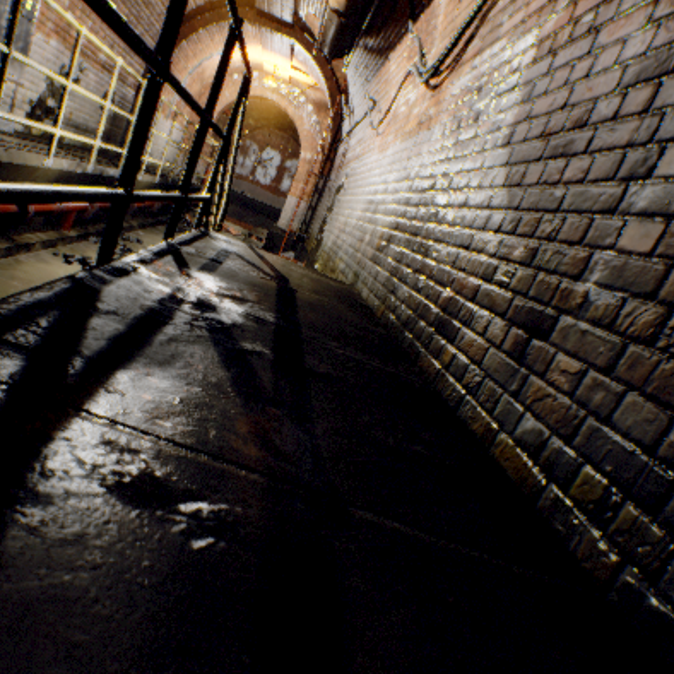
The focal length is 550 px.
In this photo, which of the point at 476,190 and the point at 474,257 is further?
the point at 476,190

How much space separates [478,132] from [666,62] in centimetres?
143

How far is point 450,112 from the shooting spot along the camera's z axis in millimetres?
3703

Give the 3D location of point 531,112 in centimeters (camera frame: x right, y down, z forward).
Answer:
(77, -91, 239)

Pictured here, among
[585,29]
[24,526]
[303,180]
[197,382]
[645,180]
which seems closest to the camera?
[24,526]

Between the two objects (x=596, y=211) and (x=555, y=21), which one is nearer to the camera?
(x=596, y=211)

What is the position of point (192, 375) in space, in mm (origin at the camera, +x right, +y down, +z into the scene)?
(-355, 94, 1290)

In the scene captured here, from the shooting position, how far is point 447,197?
310 cm

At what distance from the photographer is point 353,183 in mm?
7611

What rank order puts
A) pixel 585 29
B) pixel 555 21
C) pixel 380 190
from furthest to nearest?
1. pixel 380 190
2. pixel 555 21
3. pixel 585 29

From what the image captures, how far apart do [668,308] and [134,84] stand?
1235 cm

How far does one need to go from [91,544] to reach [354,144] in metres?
9.14

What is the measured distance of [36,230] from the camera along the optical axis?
5.89 metres

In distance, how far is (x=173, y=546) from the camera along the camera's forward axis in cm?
69

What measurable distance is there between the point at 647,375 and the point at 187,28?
13104 mm

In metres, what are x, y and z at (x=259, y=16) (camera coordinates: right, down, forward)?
(-1.72, -6.75, 11.81)

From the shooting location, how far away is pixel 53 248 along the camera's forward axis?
604 cm

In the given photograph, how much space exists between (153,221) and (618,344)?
10.8m

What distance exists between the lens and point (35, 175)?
532 centimetres

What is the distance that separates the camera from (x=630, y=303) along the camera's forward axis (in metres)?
1.36

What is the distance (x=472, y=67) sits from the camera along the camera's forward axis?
352cm

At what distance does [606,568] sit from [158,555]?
0.89 metres

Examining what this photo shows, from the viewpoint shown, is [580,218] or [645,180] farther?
[580,218]
